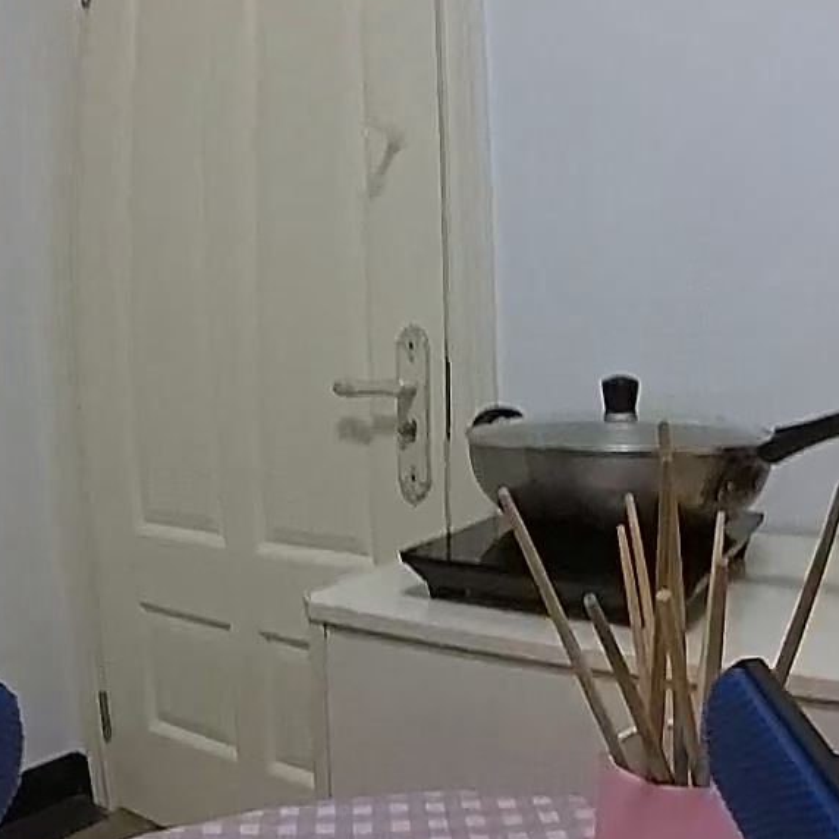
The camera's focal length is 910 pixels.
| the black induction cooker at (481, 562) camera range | 80 centimetres |
